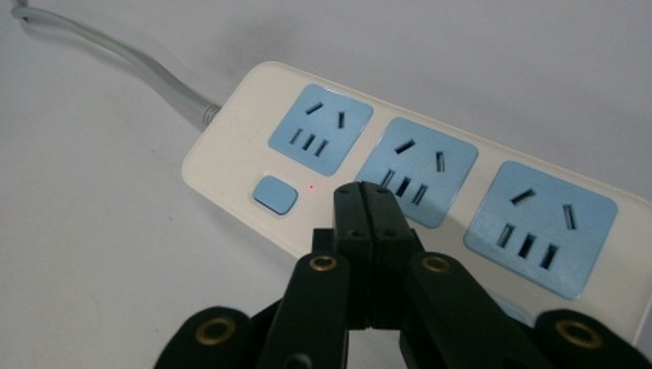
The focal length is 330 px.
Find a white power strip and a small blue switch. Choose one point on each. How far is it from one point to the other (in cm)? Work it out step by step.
White power strip: pixel (231, 154), depth ≈ 14.0 cm
Small blue switch: pixel (276, 192), depth ≈ 12.8 cm
Offset in the image plane ≈ 2.6 cm
Depth offset = 14.0 - 12.8 = 1.2 cm
Distance = √(offset in the image plane² + depth offset²) = √(2.6² + 1.2²) = 2.9 cm
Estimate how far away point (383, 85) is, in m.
0.17
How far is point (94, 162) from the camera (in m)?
0.20
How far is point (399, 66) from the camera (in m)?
0.17
